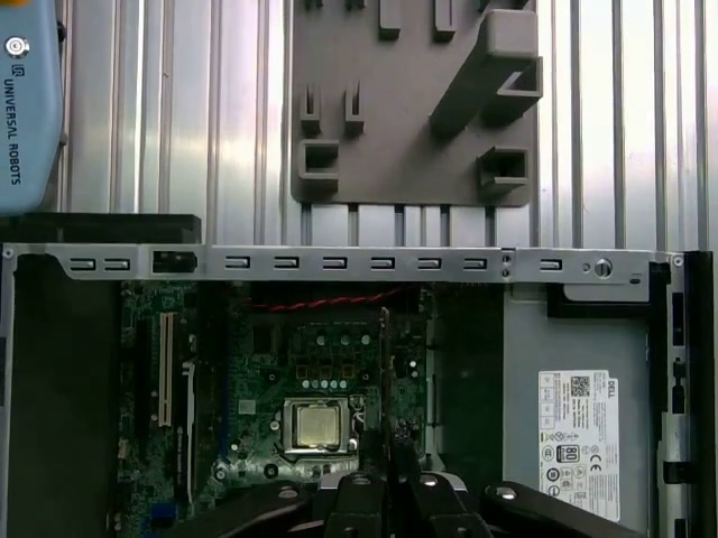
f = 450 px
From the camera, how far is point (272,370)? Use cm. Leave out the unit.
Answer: 35.5
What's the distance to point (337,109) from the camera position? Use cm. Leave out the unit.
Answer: 37.2
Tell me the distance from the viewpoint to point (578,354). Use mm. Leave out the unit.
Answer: 226
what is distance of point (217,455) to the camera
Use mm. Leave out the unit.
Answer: 328
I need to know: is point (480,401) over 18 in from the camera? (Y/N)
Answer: N
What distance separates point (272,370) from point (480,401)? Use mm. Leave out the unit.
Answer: 171
